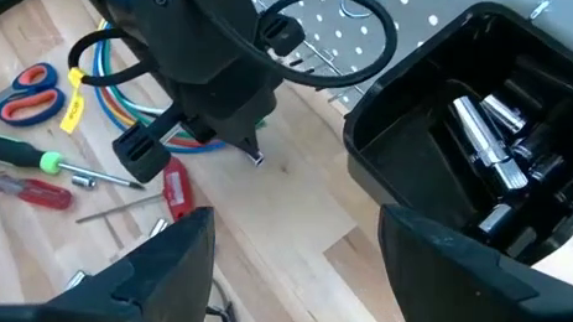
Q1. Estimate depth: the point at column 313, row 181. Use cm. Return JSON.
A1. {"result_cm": 41.3}

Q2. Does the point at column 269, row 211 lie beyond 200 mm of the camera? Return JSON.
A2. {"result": true}

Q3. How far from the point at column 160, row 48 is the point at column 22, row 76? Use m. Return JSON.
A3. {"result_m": 0.392}

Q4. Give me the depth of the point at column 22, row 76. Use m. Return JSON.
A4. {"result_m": 0.477}

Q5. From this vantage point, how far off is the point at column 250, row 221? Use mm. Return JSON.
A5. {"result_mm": 402}

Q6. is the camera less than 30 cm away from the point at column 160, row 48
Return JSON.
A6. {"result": true}

